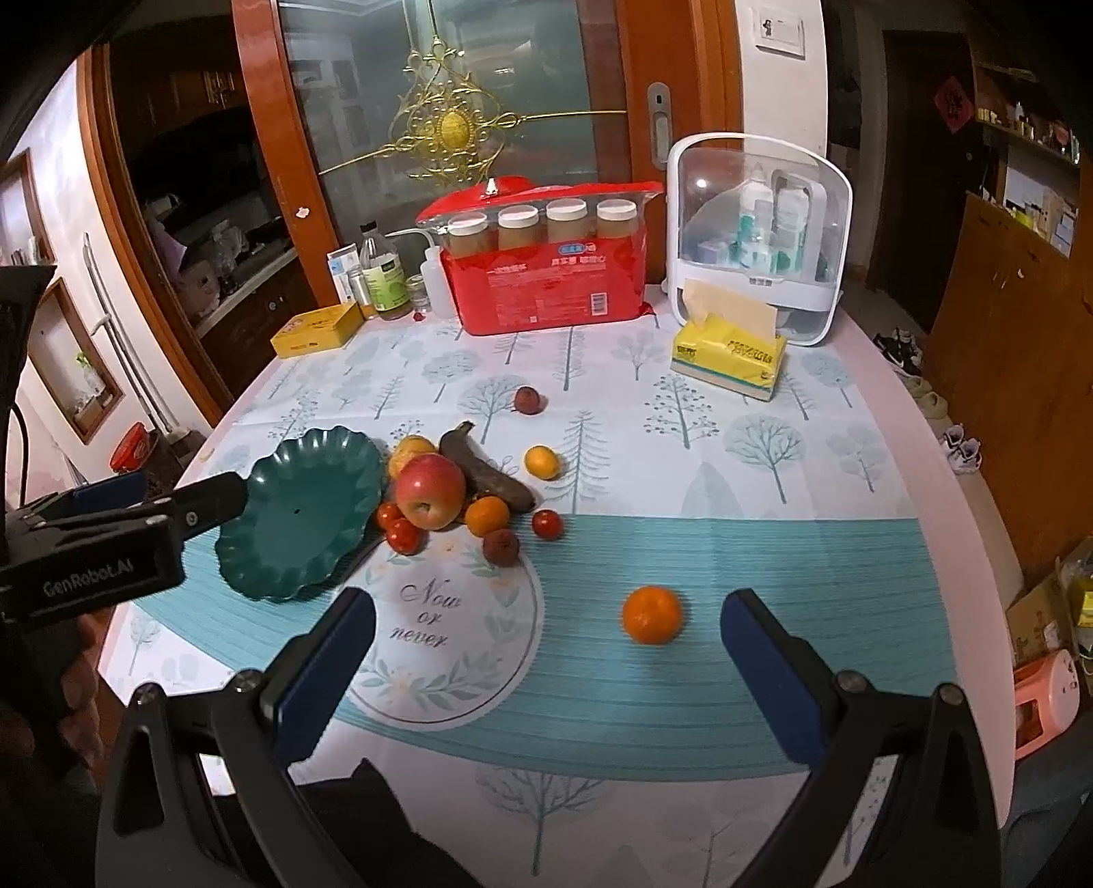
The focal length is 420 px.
Q: For the apple at pixel (430, 485), is its width over 100 millimetres? (Y/N)
A: N
Q: Estimate the camera's range to the orange at pixel (650, 612).
A: approximately 283 millimetres
Q: I need the actual distance from the orange at pixel (650, 612) to the apple at pixel (430, 485), not the on-screen one.
A: approximately 212 millimetres
